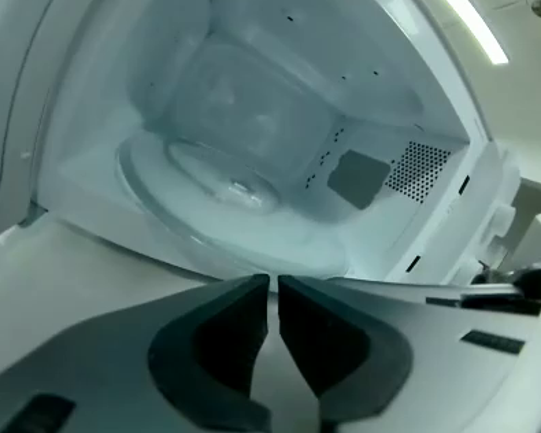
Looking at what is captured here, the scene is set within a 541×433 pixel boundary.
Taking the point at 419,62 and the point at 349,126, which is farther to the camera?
the point at 349,126

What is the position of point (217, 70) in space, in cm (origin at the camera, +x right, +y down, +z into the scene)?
(-8.9, -23.0, 27.2)

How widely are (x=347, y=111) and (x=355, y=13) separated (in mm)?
249

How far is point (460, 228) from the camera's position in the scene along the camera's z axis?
0.18 m

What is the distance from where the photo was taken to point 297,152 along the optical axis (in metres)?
0.38

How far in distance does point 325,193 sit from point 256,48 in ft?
0.85

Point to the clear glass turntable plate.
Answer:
[230, 181]

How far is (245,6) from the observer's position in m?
0.15

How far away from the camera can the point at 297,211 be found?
28.7 centimetres

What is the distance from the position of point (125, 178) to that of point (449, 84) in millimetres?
250

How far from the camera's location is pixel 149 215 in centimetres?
10.4

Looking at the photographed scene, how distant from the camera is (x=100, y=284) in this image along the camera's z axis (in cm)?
10.4

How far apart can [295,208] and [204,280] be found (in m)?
0.17

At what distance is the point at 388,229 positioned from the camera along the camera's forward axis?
0.713ft

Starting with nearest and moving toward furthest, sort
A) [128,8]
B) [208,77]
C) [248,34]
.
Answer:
1. [128,8]
2. [248,34]
3. [208,77]

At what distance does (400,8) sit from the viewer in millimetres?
74

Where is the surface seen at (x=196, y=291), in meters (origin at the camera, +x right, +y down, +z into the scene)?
(-0.034, 0.036, 0.094)

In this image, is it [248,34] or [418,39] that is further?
[248,34]
